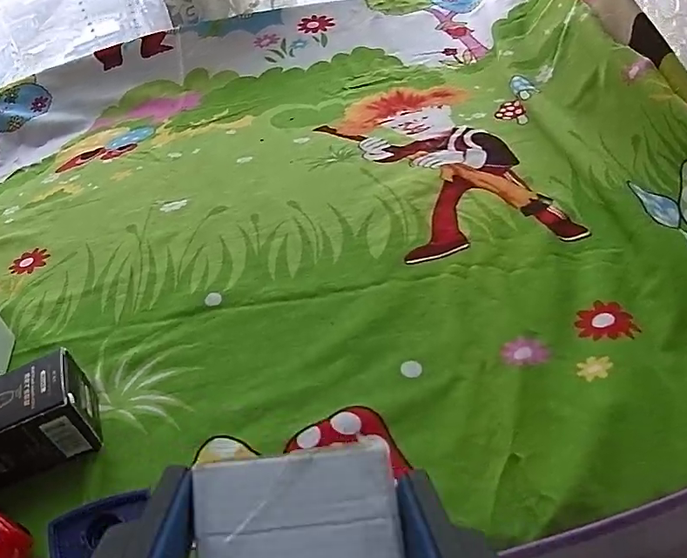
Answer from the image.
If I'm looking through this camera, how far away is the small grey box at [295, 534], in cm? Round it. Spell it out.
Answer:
ten centimetres
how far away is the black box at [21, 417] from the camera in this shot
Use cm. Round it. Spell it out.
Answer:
twenty centimetres
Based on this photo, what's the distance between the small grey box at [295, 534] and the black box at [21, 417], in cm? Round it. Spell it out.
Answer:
seventeen centimetres
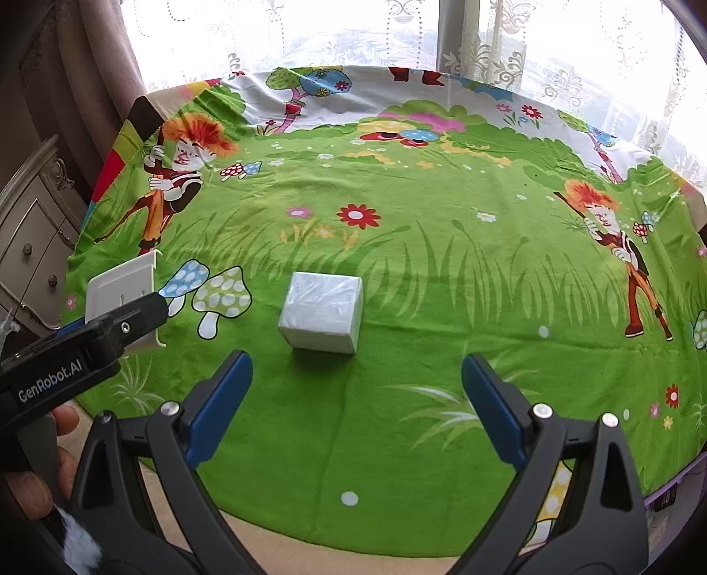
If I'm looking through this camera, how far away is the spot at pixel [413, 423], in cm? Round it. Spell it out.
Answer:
fourteen centimetres
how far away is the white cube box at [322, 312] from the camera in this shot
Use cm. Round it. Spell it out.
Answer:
fifteen centimetres
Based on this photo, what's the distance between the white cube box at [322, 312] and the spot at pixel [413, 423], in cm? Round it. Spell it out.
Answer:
nine centimetres
